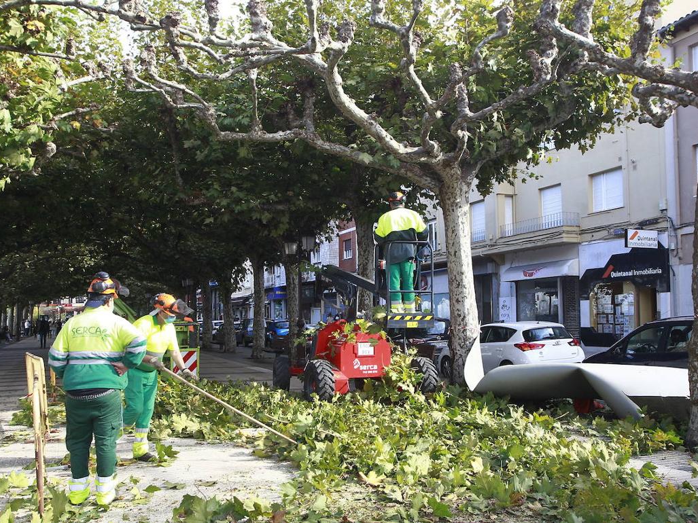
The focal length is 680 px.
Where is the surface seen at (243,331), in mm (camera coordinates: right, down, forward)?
(-5659, 3743, 36819)

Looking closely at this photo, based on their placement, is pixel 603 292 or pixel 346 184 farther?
pixel 603 292

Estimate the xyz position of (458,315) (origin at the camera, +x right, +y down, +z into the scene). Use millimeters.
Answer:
(1855, 916, 11590)

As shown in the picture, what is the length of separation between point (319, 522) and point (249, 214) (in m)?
11.6

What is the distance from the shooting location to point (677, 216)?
2168cm

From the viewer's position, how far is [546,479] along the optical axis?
5498mm

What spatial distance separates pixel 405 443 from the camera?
6805 mm

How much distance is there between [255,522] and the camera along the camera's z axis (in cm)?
465

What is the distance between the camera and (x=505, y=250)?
2938 cm

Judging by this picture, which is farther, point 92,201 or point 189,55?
point 92,201

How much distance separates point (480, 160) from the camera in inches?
478

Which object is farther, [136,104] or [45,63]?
[136,104]

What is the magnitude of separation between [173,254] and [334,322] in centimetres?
1724

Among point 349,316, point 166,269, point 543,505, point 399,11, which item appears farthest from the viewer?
point 166,269

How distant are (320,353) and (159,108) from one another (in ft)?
21.8

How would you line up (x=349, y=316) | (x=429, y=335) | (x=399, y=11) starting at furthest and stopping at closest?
(x=429, y=335) → (x=399, y=11) → (x=349, y=316)

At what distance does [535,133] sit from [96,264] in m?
29.0

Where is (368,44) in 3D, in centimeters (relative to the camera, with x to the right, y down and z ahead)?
(37, -427, 1344)

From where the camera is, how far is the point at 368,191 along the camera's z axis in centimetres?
1600

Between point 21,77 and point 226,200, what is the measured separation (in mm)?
4348

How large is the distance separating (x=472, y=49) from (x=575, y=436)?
7.52 metres

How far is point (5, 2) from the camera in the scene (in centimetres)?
912

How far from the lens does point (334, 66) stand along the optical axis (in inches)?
363
